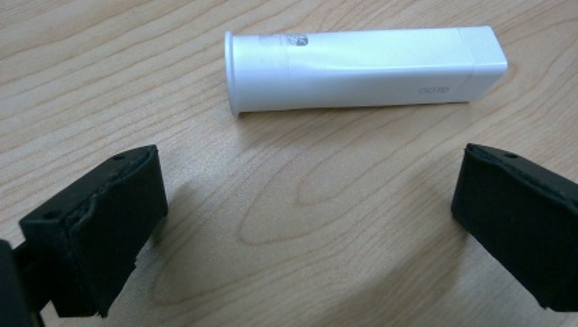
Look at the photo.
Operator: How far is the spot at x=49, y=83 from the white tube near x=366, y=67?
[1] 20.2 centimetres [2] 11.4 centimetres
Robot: 2
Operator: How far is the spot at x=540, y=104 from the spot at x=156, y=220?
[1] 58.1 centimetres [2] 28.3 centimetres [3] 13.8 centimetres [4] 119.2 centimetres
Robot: 3
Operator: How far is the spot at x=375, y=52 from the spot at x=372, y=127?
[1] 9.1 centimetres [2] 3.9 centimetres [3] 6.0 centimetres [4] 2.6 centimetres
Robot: 4
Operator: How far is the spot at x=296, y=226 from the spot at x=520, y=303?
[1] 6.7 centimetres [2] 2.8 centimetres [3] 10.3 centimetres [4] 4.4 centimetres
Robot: 1
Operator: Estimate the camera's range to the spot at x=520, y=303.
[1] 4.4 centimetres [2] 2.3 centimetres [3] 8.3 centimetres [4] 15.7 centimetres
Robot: 3
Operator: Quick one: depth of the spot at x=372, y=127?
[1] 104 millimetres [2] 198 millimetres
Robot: 1
